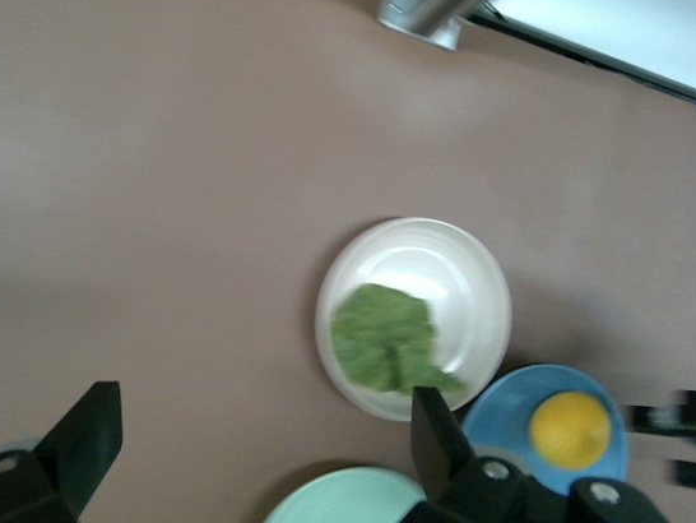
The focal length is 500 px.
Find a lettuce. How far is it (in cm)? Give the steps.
Location: (386, 338)
Edges: (342, 369), (435, 327)
Apparent span = sqrt((435 - 342)**2 + (369 - 327)**2) = 102 px
True span ~ 10.3 cm
Distance from the camera = focal length * true span / apparent span = 500 * 10.3 / 102 = 50.5 cm
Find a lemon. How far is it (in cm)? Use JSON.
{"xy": [574, 429], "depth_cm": 46.0}
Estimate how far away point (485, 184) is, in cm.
52.6
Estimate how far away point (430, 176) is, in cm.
51.4
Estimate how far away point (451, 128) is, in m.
0.52
